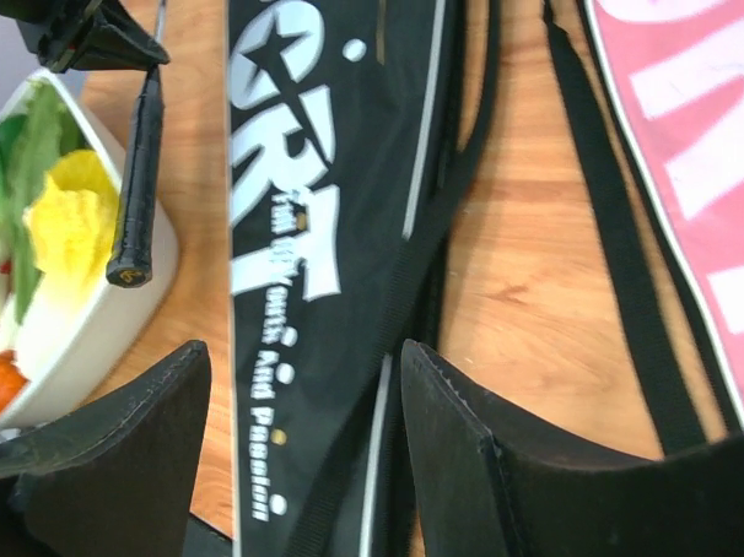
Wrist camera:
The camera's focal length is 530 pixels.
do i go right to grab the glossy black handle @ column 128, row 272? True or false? false
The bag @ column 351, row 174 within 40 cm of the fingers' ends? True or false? true
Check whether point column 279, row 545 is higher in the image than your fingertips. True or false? False.
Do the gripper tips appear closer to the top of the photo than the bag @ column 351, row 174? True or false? False.
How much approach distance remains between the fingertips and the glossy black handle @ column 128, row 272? About 5.6 in.
